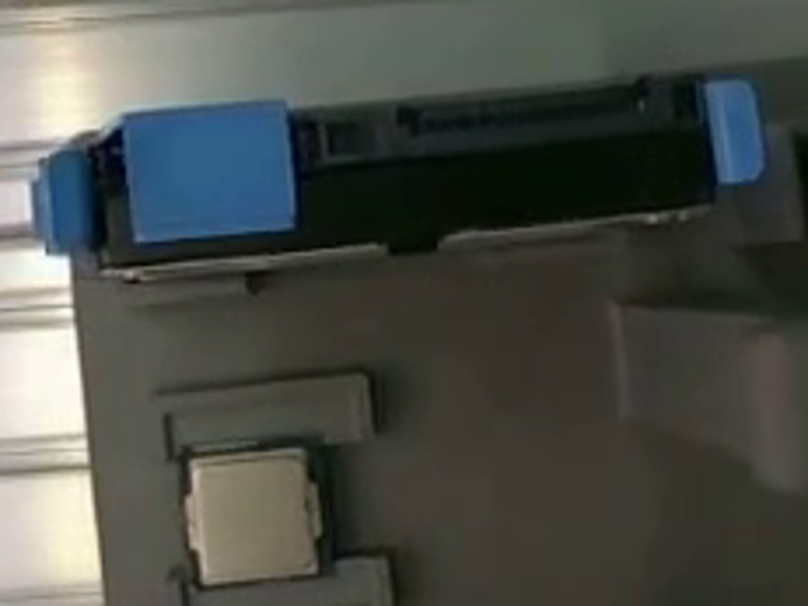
<question>To pick up the small square silver processor chip at 250,502, how wide is it across, in cm?</question>
<answer>roughly 3 cm</answer>
<question>How far away does the small square silver processor chip at 250,502 sit from the point where this was shot, in cm?</question>
<answer>roughly 35 cm</answer>
